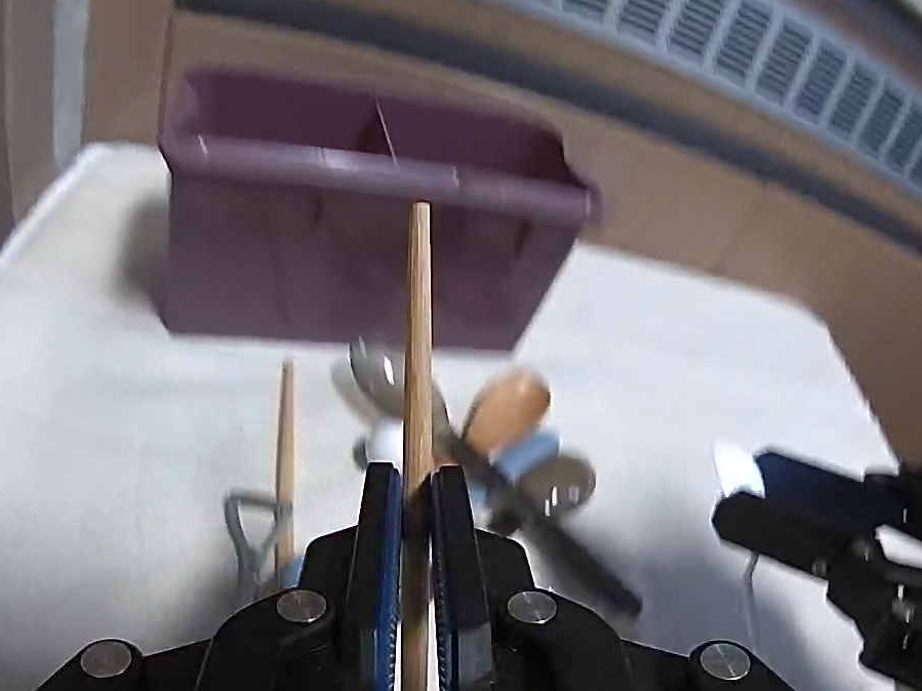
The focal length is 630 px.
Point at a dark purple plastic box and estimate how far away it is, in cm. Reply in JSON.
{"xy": [296, 183], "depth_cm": 23.5}
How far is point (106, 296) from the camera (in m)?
0.286
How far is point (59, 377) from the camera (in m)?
0.243
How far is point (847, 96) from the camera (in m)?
0.369
